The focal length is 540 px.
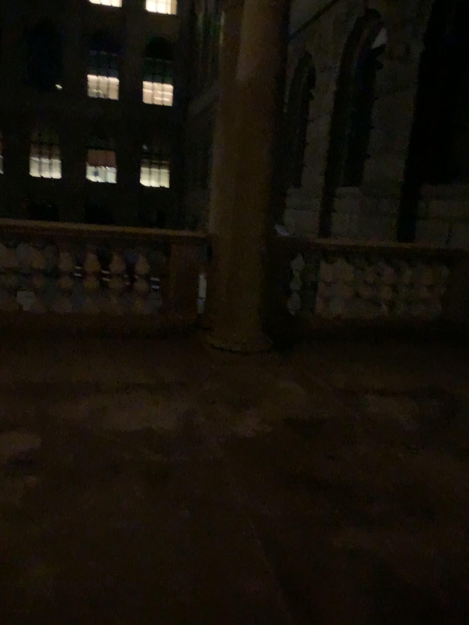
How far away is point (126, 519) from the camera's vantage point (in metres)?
2.18

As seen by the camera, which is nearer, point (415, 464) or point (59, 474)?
point (59, 474)

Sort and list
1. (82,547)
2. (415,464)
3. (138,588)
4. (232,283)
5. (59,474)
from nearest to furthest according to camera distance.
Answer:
(138,588) → (82,547) → (59,474) → (415,464) → (232,283)

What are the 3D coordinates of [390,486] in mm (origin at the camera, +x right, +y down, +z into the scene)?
(761, 853, 2636)

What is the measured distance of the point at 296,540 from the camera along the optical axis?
2.15 metres

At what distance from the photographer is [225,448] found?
9.50 feet

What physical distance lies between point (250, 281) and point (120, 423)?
1.71m

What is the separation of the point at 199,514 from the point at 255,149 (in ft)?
9.12

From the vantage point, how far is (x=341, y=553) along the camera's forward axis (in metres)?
2.10

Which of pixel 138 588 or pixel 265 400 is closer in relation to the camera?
pixel 138 588

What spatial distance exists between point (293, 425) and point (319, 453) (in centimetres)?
35

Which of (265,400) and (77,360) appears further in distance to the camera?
(77,360)

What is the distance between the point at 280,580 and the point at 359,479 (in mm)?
911

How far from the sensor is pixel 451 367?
4742mm

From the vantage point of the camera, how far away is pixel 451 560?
2.11m

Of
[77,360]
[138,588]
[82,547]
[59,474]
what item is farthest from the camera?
[77,360]

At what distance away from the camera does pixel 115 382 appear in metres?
3.72

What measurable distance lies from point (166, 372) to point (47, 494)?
1.74 m

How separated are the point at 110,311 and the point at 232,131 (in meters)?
1.89

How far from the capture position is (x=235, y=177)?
4.33 meters

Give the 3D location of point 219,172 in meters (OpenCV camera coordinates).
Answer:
(-0.13, -1.25, 4.77)

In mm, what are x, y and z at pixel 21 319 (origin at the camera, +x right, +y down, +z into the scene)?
(-1874, 61, 4741)

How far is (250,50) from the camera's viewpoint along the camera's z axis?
399 cm
